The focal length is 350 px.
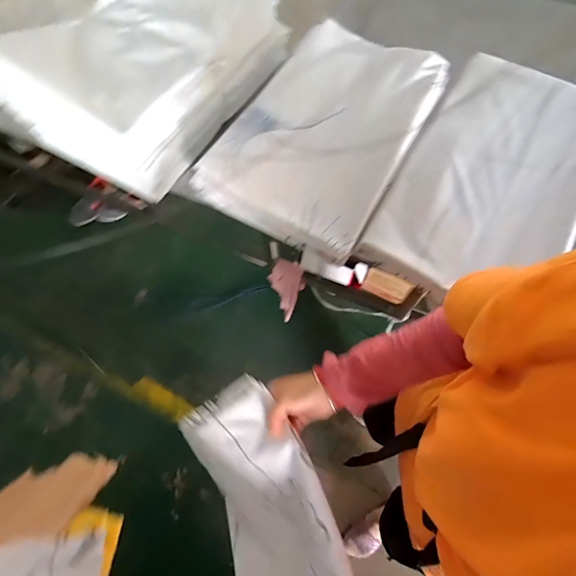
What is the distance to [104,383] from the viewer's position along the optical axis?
134.8 centimetres

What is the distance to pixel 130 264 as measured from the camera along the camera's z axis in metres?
1.525

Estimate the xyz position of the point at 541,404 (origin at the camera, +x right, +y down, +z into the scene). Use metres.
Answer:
(0.159, 0.073, 0.221)

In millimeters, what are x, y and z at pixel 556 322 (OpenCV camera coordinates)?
(162, 21, 212)

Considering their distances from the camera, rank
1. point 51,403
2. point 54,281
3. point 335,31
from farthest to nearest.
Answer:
point 54,281 → point 51,403 → point 335,31

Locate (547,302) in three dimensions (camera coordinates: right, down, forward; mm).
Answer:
(161, 9, 218)

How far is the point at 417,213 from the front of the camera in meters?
0.735

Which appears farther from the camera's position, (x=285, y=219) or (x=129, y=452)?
(x=129, y=452)

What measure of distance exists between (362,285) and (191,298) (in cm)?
70.3

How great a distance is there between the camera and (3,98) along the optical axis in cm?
70.9

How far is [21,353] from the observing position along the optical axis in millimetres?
1358

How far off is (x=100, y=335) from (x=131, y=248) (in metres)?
0.388

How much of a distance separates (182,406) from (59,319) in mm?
632

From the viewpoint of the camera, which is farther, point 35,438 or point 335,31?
point 35,438

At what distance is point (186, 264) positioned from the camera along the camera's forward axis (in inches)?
58.33

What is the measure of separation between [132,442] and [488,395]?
4.754ft

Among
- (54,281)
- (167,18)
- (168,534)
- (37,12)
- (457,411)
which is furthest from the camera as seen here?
(54,281)

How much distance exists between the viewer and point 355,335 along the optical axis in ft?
4.729

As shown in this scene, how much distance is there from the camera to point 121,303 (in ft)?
4.921

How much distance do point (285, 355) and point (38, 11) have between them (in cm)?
130.9

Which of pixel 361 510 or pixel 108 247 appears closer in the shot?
pixel 361 510

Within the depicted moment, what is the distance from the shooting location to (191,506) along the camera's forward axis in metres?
1.256

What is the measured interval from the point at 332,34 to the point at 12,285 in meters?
1.512
